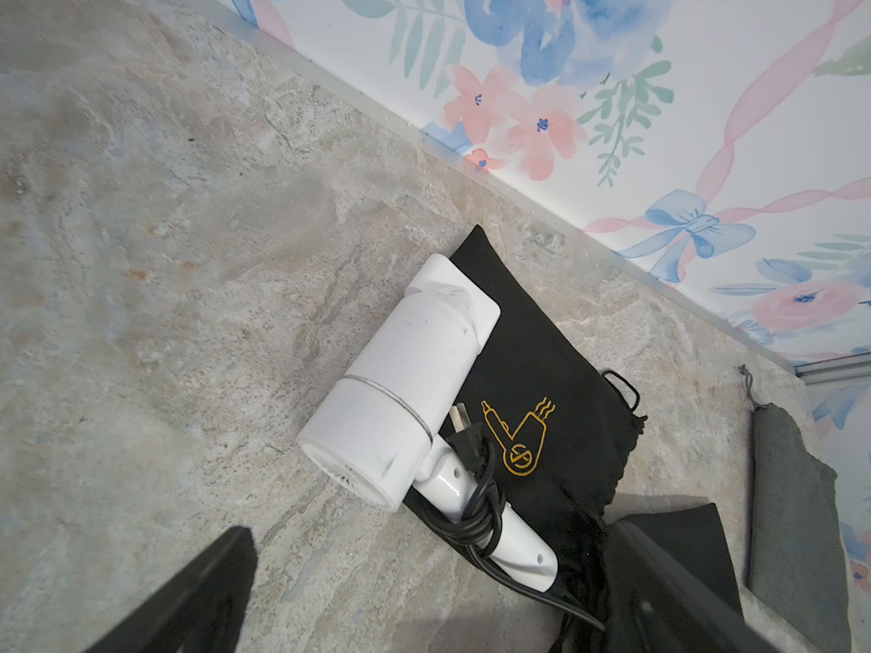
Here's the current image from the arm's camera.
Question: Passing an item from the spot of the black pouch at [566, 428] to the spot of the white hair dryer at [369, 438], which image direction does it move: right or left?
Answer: left

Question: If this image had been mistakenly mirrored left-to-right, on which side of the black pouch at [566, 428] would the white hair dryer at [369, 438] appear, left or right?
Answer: right

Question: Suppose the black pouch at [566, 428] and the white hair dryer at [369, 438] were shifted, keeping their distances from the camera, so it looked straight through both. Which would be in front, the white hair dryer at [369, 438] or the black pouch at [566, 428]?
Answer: the white hair dryer

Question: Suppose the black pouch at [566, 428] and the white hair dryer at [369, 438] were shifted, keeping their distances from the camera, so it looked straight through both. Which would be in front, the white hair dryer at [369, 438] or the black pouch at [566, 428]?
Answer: the white hair dryer

